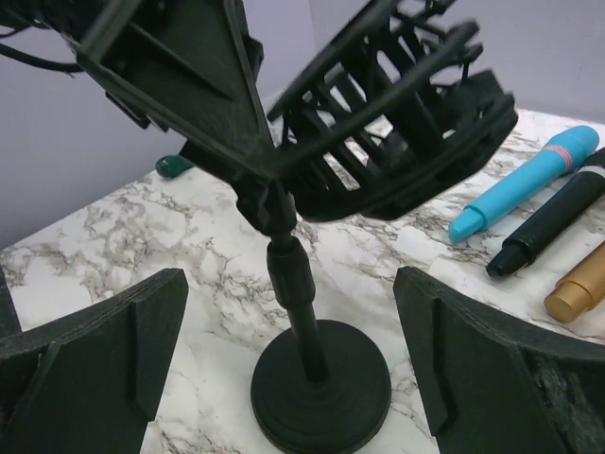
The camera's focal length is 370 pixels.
> To keep the blue plastic microphone located at <572, 146> from colliding with the black jointed stand post located at <319, 392>, which sideways direction in the image should it not be moved, right or left?
Left.
> Scanning the photo bottom row first and moving up, which gets encountered earlier, the black jointed stand post located at <319, 392> or the blue plastic microphone located at <572, 146>?
The black jointed stand post.
> Turn the image a quarter turn anticlockwise: which of the blue plastic microphone located at <572, 146> or the black jointed stand post located at <319, 392> is then nearer the right-hand edge?
The black jointed stand post.
> In a re-render with exponential distance fog, which would show weaker contrast, the black jointed stand post located at <319, 392> or the blue plastic microphone located at <572, 146>?
The blue plastic microphone.
> Spin the picture a full turn in its own plane. Which side of the blue plastic microphone located at <572, 146> is the black jointed stand post located at <319, 392> on then, right or left?
Left.
